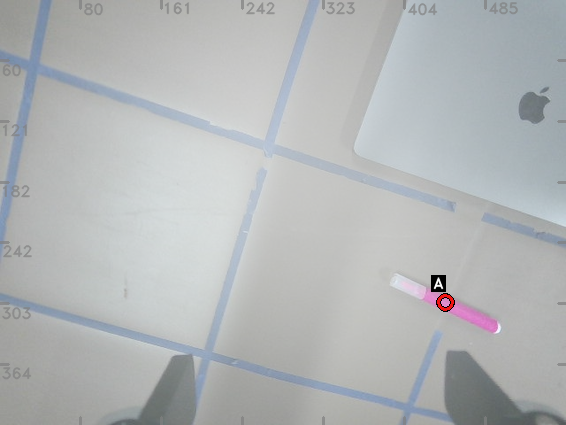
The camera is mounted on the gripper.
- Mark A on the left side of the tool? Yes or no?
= no
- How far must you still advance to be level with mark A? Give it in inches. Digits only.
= 11
